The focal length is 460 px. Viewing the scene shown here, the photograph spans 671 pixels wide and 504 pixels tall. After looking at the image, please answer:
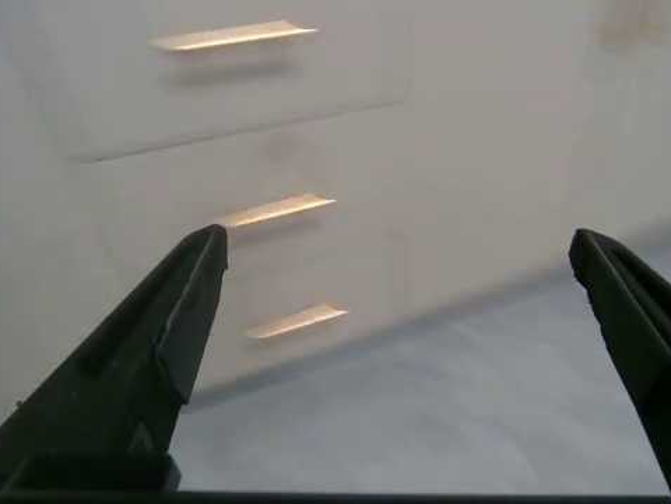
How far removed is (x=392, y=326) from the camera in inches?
33.61

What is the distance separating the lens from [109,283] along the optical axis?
2.034 ft

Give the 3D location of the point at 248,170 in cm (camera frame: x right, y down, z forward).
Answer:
(-11.2, -10.6, 59.1)

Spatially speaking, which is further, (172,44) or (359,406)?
(359,406)

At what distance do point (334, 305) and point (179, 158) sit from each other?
1.160ft

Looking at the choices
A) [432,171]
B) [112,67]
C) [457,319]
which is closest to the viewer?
[112,67]

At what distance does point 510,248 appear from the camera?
0.86 meters

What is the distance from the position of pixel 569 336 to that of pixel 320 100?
73.7 cm

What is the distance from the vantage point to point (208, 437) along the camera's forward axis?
2.702 feet

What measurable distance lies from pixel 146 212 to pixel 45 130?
0.14m

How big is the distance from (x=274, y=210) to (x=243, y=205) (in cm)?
4.3

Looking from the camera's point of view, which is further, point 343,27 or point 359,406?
point 359,406

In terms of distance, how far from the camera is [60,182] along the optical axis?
0.53 metres

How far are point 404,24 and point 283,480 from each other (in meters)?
0.71

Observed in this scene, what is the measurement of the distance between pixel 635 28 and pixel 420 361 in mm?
691

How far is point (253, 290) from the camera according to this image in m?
0.70

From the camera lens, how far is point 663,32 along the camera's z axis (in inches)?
27.07

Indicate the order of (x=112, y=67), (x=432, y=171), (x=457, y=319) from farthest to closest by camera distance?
(x=457, y=319) > (x=432, y=171) > (x=112, y=67)

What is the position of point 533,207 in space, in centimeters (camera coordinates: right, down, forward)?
(37.1, -8.2, 81.8)

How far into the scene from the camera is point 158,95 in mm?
512

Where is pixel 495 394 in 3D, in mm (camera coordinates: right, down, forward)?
(308, 273, 844)

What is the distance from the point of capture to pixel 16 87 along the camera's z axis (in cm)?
46.7

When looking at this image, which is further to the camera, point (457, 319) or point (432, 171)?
point (457, 319)
